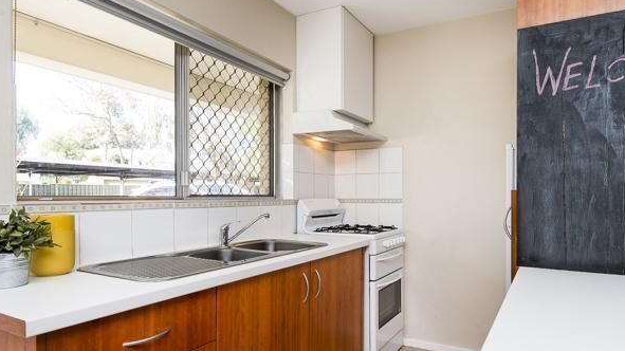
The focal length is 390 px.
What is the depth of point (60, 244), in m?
1.352
